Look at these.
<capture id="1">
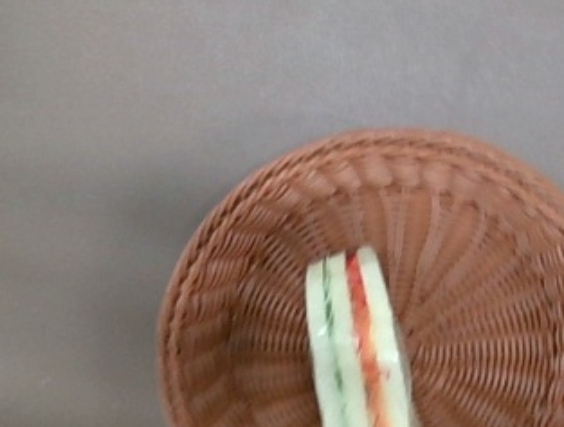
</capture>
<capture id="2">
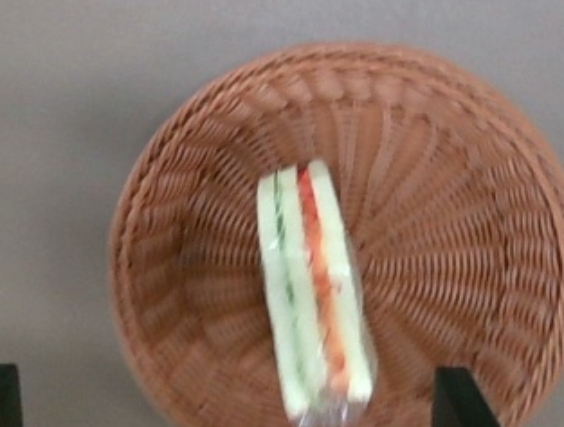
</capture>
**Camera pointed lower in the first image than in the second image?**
No

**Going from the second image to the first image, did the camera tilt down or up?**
Up

